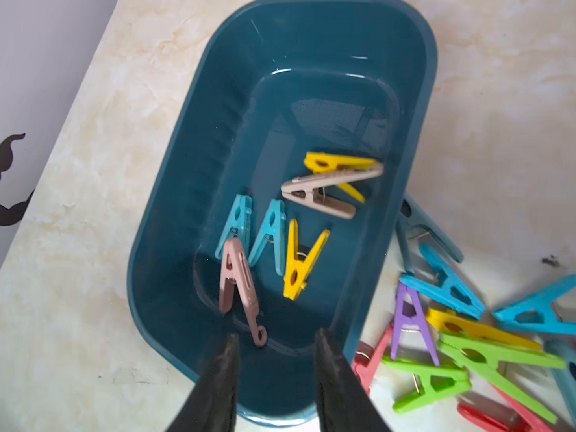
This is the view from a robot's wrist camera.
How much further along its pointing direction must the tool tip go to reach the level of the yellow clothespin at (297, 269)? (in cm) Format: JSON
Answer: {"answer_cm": 9.4}
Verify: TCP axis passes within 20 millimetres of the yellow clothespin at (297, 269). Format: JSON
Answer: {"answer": false}
